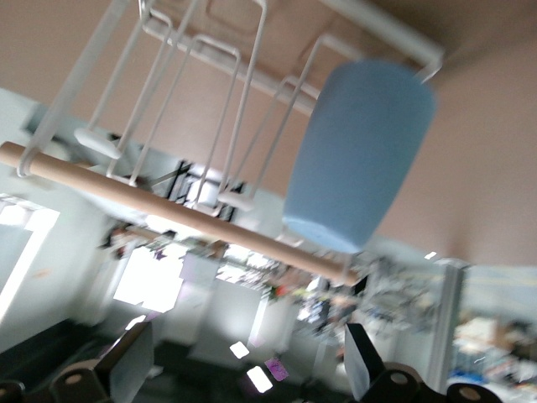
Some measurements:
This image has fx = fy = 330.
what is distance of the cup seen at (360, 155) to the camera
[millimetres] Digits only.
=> 182
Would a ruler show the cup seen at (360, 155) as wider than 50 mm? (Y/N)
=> Y
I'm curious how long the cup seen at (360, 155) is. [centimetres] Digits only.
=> 11.5
